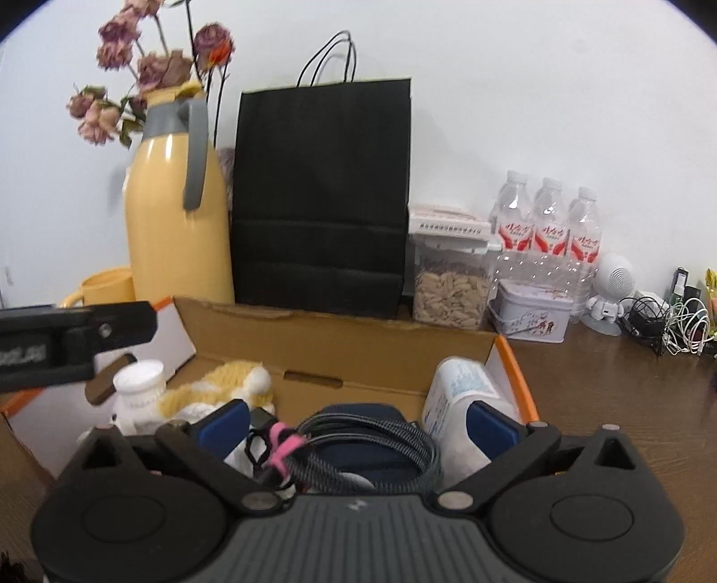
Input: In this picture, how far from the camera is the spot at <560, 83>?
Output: The camera is 401 mm from the spot at <560, 83>.
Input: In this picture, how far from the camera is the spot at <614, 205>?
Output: The camera is 444 mm from the spot at <614, 205>.
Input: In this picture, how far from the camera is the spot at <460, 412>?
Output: The camera is 176 mm from the spot at <460, 412>.
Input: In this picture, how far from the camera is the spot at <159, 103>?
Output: The camera is 302 mm from the spot at <159, 103>.
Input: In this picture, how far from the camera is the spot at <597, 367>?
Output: The camera is 347 mm from the spot at <597, 367>.
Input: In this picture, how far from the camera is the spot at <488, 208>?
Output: The camera is 502 mm from the spot at <488, 208>.
